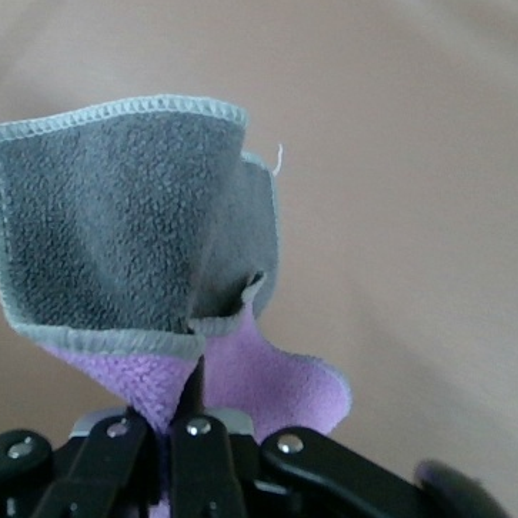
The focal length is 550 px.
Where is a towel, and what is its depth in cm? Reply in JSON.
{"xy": [134, 234], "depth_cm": 16.7}
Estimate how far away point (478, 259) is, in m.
0.409
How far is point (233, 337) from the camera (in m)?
0.172
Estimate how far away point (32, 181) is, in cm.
16.8
